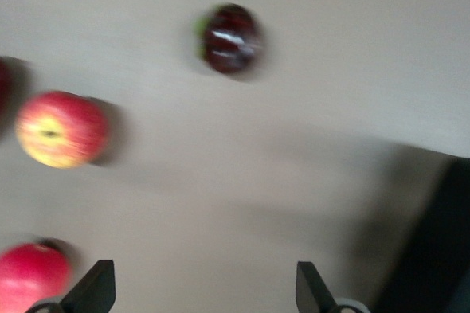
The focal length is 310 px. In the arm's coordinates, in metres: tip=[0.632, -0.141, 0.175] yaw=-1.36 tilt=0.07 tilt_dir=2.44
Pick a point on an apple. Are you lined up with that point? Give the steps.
Apple: at (61, 128)
Spot straight below the gripper: (224, 196)
Error right in the image ≈ -0.141 m
Error up in the image ≈ 0.078 m
Image right, in the arm's axes = (cos(yaw), sin(yaw)) = (cos(-1.36), sin(-1.36)) = (0.209, -0.978)
Image up, in the arm's axes = (-sin(yaw), cos(yaw)) = (0.978, 0.209)
Move = error right × image right + error up × image up = -0.141 × (0.209, -0.978) + 0.078 × (0.978, 0.209) = (0.047, 0.154) m
Target = tip + move = (0.632, -0.141) + (0.047, 0.154) = (0.679, 0.013) m
Length of the move = √(0.047² + 0.154²) = 0.161 m
Lined up (within 0.02 m)? 0.161 ≥ 0.02, so no
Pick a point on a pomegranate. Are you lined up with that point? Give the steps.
Pomegranate: at (23, 281)
Spot straight below the gripper: (224, 196)
Error right in the image ≈ -0.198 m
Error up in the image ≈ -0.072 m
Image right, in the arm's axes = (cos(yaw), sin(yaw)) = (cos(-1.36), sin(-1.36)) = (0.209, -0.978)
Image up, in the arm's axes = (-sin(yaw), cos(yaw)) = (0.978, 0.209)
Move = error right × image right + error up × image up = -0.198 × (0.209, -0.978) + (-0.072) × (0.978, 0.209) = (-0.112, 0.179) m
Target = tip + move = (0.632, -0.141) + (-0.112, 0.179) = (0.520, 0.038) m
Length of the move = √((-0.112)² + 0.179²) = 0.211 m
Lined up (within 0.02 m)? 0.211 ≥ 0.02, so no
